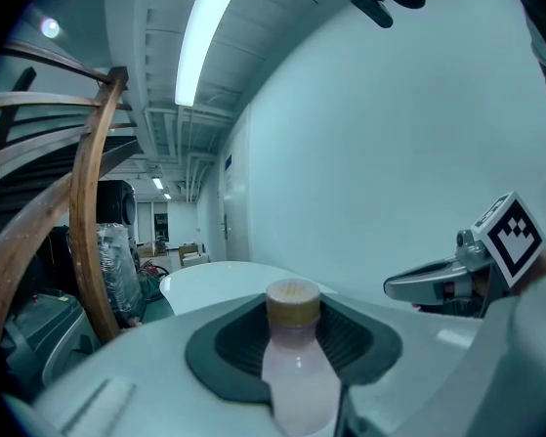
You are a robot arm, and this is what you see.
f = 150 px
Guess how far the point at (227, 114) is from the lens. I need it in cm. 144.5cm.
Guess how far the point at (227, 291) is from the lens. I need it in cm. 55.9cm.
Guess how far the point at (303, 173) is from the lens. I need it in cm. 64.7cm.
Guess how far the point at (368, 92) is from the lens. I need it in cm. 34.8cm.
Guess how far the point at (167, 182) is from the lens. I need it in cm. 318.6cm.
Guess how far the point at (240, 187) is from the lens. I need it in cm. 132.0cm.
